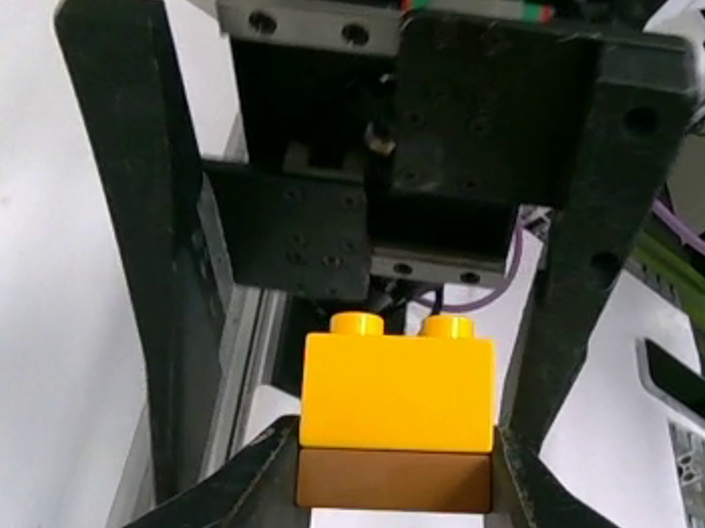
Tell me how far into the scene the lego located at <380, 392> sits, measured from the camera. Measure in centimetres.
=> Its depth is about 13.3 cm.
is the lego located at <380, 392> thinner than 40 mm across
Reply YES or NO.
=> YES.
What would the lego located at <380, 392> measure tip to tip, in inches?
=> I'd put the lego located at <380, 392> at 1.2 in.
